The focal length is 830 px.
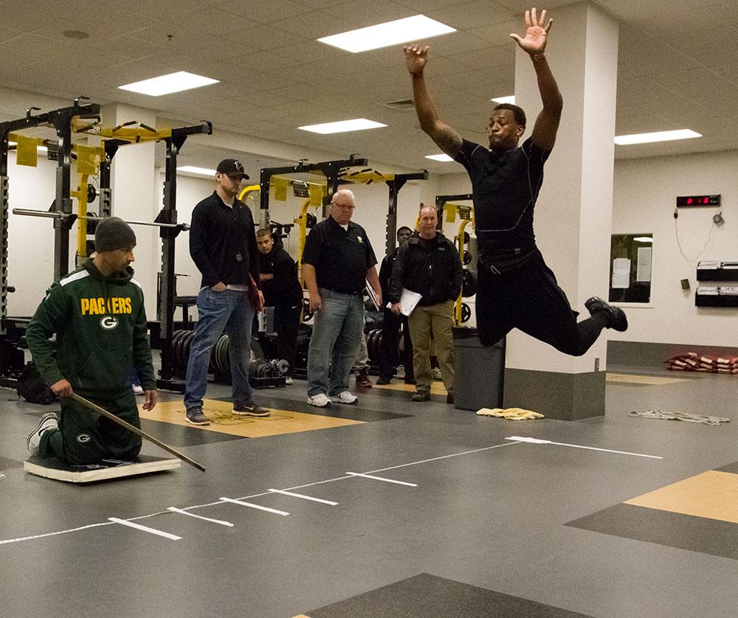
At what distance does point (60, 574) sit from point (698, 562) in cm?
208

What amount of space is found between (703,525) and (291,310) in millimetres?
5337

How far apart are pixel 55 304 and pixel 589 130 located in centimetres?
413

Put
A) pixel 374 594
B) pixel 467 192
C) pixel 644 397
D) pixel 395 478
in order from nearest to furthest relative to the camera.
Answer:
1. pixel 374 594
2. pixel 395 478
3. pixel 644 397
4. pixel 467 192

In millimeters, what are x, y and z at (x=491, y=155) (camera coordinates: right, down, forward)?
(485, -607, 3281)

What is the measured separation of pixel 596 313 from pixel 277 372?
4.59 metres

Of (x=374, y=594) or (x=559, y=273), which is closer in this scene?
(x=374, y=594)

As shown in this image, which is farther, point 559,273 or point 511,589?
point 559,273

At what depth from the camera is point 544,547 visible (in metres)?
2.95

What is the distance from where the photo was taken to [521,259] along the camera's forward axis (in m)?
3.23

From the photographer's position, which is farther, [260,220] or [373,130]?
[373,130]

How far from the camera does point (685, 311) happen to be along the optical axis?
1236 cm

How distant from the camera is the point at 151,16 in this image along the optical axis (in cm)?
705

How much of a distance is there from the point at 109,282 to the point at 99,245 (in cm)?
20

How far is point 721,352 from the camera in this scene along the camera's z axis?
12.0m

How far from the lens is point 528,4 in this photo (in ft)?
21.1

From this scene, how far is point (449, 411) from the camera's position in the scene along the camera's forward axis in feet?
21.5

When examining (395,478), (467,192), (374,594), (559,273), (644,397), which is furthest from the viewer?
(467,192)

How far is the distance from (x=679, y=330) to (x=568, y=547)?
10243 mm

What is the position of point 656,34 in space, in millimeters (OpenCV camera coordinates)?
(2435, -2328, 7047)

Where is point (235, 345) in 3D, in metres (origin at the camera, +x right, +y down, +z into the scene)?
(-0.90, 0.25, 5.63)

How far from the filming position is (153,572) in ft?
8.40

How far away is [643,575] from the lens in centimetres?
267
